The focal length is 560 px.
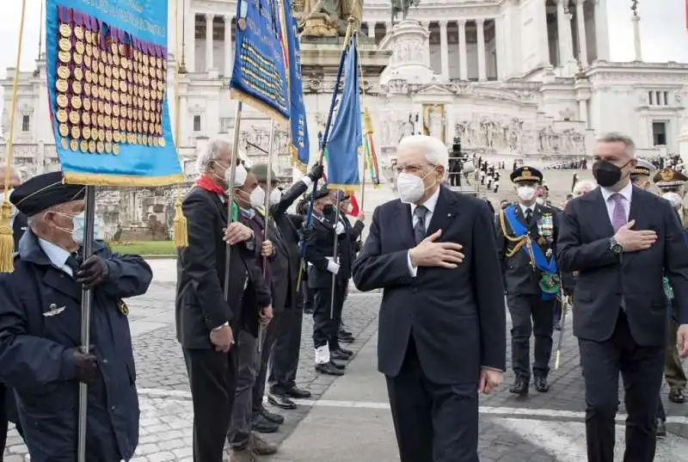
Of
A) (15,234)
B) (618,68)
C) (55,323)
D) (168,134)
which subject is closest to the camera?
(55,323)

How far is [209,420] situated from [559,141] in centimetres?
5248

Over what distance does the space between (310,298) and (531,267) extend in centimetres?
491

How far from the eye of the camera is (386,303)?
10.5ft

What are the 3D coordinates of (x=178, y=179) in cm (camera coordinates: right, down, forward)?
(-92, -29, 311)

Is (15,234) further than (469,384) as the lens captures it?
Yes

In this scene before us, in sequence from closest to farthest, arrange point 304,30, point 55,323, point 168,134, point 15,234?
1. point 55,323
2. point 168,134
3. point 15,234
4. point 304,30

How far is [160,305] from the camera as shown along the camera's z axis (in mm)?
11734

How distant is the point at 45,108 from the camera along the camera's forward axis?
5719cm

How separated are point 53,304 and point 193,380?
128 centimetres

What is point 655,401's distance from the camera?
3646mm

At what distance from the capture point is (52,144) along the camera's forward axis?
40281 millimetres

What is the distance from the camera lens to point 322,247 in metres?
7.36

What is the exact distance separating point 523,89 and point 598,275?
194 ft

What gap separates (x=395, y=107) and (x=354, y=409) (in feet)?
127

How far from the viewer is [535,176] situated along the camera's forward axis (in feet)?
20.9

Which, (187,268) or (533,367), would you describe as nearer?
(187,268)

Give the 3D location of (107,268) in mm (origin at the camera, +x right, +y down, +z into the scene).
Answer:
(-1141, 182, 2688)

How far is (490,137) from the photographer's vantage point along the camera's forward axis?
46.8 metres

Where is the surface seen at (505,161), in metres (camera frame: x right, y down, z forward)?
(13.22, -5.71, 45.75)

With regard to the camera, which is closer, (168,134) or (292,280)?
(168,134)

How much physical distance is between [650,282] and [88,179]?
346 cm

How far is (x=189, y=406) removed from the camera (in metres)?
5.36
